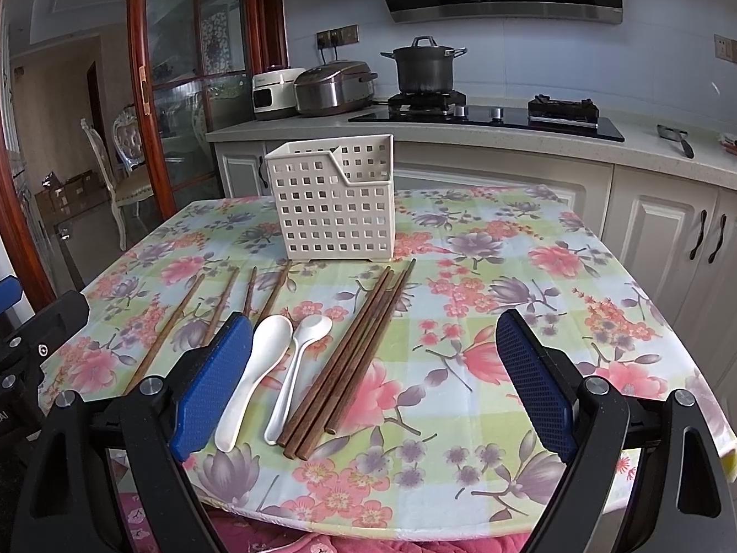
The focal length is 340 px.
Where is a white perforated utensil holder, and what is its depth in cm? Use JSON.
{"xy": [331, 187], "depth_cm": 39.6}
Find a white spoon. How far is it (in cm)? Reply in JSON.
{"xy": [312, 329], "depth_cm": 30.0}
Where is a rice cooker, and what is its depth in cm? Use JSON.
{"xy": [273, 87], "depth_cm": 136.0}
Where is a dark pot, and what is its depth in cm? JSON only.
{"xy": [423, 65], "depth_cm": 98.8}
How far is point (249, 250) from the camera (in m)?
0.496
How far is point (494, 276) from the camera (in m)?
0.386
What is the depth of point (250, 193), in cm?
138.9
